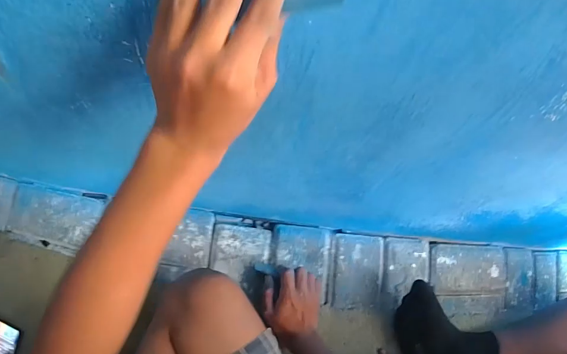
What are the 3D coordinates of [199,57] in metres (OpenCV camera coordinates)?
(-0.047, -0.069, 0.198)

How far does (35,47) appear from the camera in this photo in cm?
27.0

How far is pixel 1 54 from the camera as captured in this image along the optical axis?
10.71 inches

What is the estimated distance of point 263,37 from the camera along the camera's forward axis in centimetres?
20.5

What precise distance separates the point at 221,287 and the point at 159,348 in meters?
0.126

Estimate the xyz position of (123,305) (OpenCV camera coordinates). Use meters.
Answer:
(-0.117, 0.099, 0.245)

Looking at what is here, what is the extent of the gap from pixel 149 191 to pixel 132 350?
355 millimetres

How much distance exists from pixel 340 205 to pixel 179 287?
271 mm

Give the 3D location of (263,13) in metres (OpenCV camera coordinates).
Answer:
(-0.009, -0.095, 0.199)

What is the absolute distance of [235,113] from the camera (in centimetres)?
22.1

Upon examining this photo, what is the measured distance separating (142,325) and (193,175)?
1.110 feet

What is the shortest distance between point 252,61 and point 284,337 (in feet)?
1.482

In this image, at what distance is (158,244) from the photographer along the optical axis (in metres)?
0.251

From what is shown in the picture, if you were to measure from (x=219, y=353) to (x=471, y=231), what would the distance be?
0.520 m

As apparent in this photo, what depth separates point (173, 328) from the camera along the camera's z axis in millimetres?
445

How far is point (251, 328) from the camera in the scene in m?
0.466

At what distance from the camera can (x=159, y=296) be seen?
47.7 cm

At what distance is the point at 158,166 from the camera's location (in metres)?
0.242
